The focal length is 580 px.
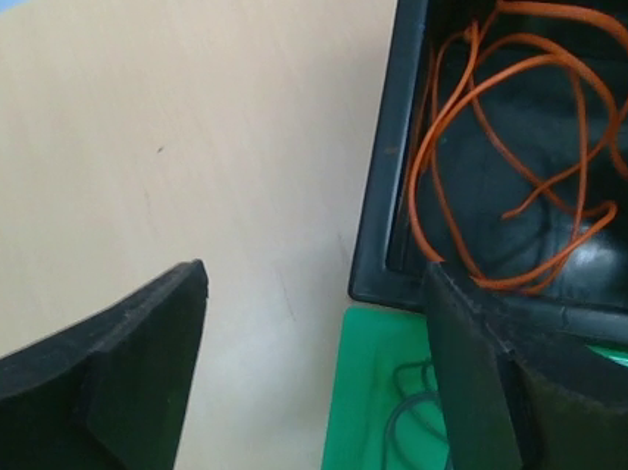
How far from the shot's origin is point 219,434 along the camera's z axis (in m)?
0.239

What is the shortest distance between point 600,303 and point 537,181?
5.2 centimetres

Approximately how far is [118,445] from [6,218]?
20.9cm

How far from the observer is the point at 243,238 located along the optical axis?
24.6 cm

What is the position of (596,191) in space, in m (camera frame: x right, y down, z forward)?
(0.109, -0.017, 0.217)

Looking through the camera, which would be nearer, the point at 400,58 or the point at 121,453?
the point at 121,453

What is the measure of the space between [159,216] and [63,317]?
0.202ft

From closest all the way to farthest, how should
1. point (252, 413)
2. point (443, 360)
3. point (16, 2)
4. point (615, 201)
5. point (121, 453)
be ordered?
point (121, 453)
point (443, 360)
point (615, 201)
point (252, 413)
point (16, 2)

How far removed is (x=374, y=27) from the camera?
0.243m

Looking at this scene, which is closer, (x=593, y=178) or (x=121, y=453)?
(x=121, y=453)

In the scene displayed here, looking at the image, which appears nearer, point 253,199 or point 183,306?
point 183,306

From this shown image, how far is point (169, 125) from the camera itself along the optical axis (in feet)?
0.845

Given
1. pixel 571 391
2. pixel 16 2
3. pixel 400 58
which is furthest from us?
pixel 16 2

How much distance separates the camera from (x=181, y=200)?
253mm

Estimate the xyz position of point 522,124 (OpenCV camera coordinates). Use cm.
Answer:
(8.3, -4.4, 22.4)

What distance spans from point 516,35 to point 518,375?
0.552 feet

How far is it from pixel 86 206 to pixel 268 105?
0.308ft

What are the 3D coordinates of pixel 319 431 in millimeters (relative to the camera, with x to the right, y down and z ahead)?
(3, 78, 231)

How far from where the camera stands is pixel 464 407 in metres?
0.112

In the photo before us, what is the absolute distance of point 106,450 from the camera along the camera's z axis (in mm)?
91

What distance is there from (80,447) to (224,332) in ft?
0.529

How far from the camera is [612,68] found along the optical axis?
0.219 m

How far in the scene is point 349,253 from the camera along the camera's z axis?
23.6 cm
